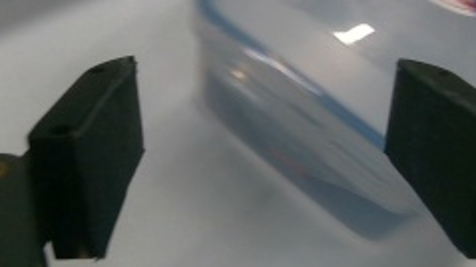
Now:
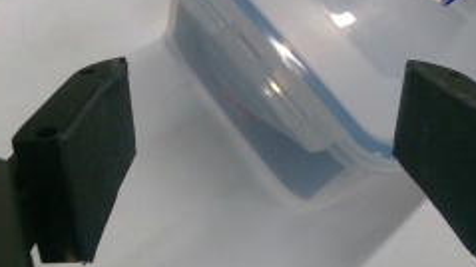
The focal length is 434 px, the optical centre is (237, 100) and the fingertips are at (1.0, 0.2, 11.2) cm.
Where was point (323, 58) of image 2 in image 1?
[346, 86]
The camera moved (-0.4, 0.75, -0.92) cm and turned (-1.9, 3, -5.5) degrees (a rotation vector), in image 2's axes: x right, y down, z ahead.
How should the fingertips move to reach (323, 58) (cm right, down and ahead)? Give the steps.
Same point in image 1: (346, 86)
Lens distortion: small
Corrected for the turn = (346, 86) rotated by (1.9, -3, 5.5) degrees = (324, 81)
Parallax in y = 81 − 58 = 23 px
Pixels from centre = 81 − 100 = -19 px
Depth = (focal length × move down − pixels from centre × move ahead) / parallax = (434 × 0.75 − (-19) × (-0.92)) / 23 = (325.5 − 17.48) / 23 = 308.02 / 23 = 13.4 cm
Right of the camera = (x − centre x) × depth / focal length = (323 − 237) × 13.4 / 434 = 2.7 cm
Down from the camera = (y − centre y) × depth / focal length = (58 − 100) × 13.4 / 434 = -1.3 cm
From the fingertips = (right, down, depth) − fingertips = (2.7, -1.3, 13.4) − (1.0, 0.2, 11.2) = (1.7, -1.5, 2.2) cm
Between the fingers? no
